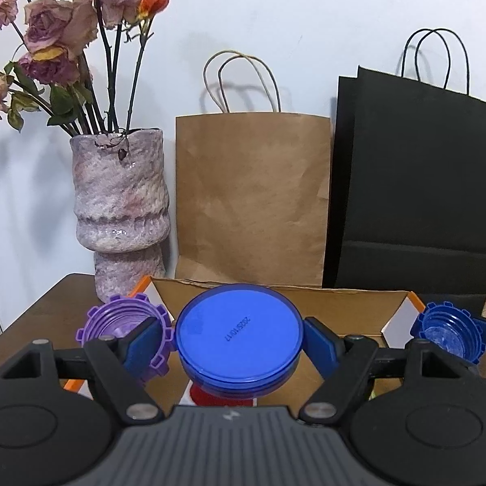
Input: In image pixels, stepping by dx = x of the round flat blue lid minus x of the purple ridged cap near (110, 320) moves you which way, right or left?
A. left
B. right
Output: B
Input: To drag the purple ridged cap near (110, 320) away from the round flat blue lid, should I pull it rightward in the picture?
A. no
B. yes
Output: A
